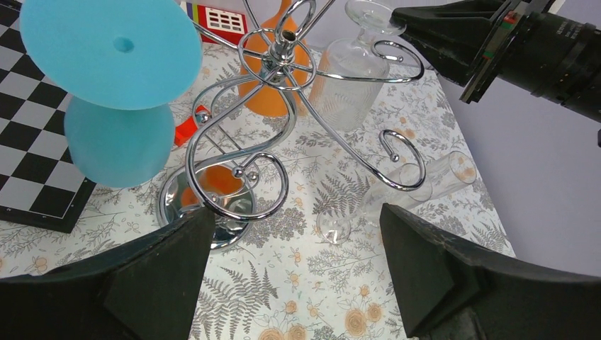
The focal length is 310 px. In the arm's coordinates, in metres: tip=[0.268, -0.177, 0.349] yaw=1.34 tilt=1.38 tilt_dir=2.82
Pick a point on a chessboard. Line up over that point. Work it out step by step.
Chessboard: at (47, 189)
Where the gripper would land: (199, 289)
Gap right in the picture ≈ -0.203 m
Gap up in the picture ≈ 0.102 m
Picture right, in the arm's axes = (cos(yaw), sin(yaw)) = (cos(1.34), sin(1.34)) = (0.229, 0.973)
Picture up, in the arm's axes = (-sin(yaw), cos(yaw)) = (-0.973, 0.229)
Move = gap right * picture right + gap up * picture up = -0.203 * (0.229, 0.973) + 0.102 * (-0.973, 0.229) = (-0.146, -0.174) m
Target = tip + move = (0.268, -0.177) + (-0.146, -0.174) = (0.122, -0.351) m
Distance to move = sqrt((-0.146)^2 + (-0.174)^2) = 0.227 m
Lined up before the move (within 0.02 m)? 0.227 >= 0.02, so no
